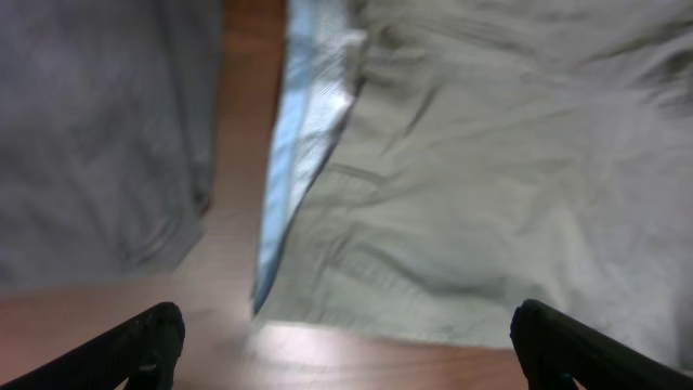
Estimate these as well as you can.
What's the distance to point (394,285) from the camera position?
306 millimetres.
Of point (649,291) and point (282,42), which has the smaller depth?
Point (282,42).
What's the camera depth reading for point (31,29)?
171 millimetres.
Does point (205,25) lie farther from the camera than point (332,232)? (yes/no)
No.
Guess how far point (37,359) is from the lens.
242 millimetres.
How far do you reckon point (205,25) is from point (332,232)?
169 millimetres.
